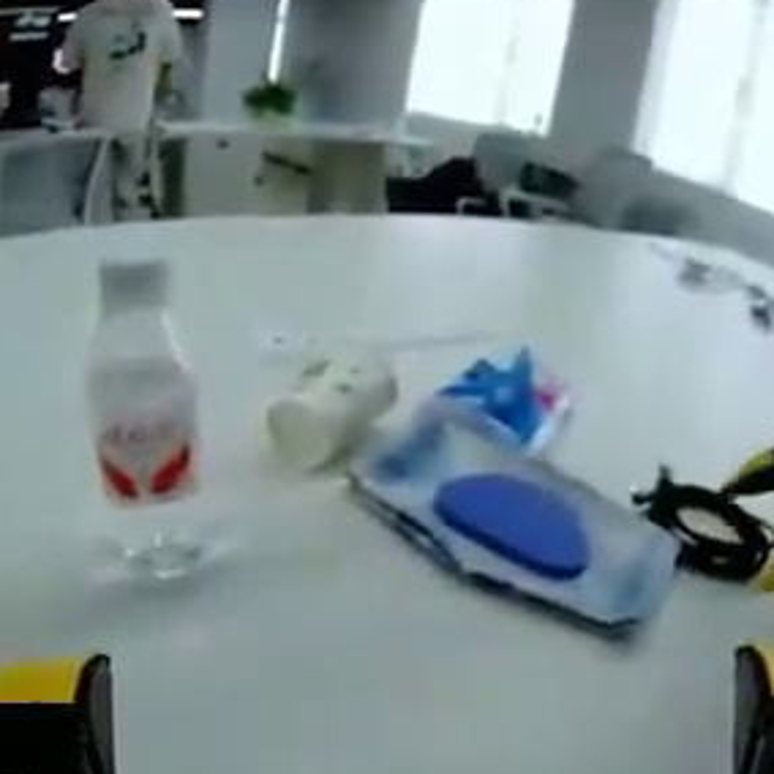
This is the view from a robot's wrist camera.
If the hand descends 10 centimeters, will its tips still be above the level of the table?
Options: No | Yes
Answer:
Yes
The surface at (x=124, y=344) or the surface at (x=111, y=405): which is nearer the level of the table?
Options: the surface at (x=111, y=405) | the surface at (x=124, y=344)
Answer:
the surface at (x=111, y=405)
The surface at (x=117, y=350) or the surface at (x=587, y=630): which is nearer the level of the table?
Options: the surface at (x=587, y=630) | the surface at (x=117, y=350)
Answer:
the surface at (x=587, y=630)
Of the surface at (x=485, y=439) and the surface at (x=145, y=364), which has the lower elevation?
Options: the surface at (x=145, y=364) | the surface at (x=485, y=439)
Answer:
the surface at (x=485, y=439)
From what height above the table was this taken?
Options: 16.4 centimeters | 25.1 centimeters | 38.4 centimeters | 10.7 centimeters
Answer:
25.1 centimeters
